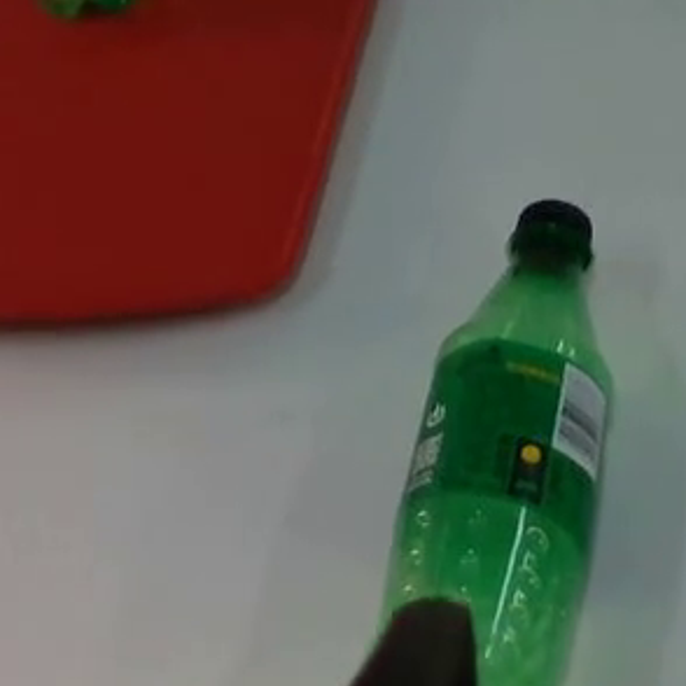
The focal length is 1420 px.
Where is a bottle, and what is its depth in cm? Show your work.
Location: (507, 458)
Opposite edges: (404, 497), (593, 523)
Size in the image = √((593 − 404)² + (523 − 497)²) = 191 px
Physical size ≈ 5.9 cm
Depth = focal length × physical size / size in the image = 1420 × 5.9 / 191 = 43.9 cm
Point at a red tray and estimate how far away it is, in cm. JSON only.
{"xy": [15, 166], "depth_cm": 61.2}
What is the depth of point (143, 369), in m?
0.538
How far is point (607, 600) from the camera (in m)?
0.461
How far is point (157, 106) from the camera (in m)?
0.633
